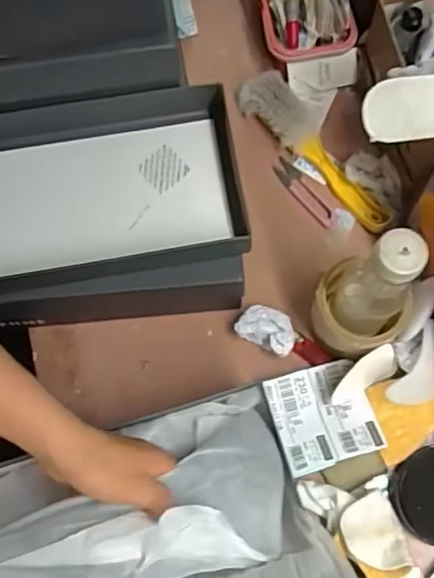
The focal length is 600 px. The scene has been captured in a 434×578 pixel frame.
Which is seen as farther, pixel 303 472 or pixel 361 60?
pixel 361 60

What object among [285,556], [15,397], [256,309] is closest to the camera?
[15,397]

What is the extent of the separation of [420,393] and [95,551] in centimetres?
33.1

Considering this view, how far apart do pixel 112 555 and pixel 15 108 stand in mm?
401

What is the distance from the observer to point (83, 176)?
59.4 cm

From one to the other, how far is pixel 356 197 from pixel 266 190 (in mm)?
102

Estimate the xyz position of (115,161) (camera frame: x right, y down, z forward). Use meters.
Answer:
(-0.098, -0.123, 0.595)

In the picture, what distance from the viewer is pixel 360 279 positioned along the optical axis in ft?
1.946

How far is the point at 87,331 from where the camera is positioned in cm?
64.0

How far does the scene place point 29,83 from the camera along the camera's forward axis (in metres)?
0.546

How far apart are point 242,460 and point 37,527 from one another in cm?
16.7

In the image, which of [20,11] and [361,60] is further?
[361,60]

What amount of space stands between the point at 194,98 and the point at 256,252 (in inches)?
7.17

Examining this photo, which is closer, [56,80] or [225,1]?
[56,80]

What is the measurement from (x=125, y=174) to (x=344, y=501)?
377 mm

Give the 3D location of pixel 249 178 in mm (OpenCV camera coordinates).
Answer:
(38, -127, 703)

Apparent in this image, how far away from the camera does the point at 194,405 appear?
53.5 centimetres

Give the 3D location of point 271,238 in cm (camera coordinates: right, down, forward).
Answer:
(6.2, -5.6, 68.0)

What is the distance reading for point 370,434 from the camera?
0.577 metres

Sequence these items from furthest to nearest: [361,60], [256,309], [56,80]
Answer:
[361,60] > [256,309] > [56,80]

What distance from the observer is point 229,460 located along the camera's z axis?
48.6 cm

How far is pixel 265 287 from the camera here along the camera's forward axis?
2.182ft

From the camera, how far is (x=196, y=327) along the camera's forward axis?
0.636 m
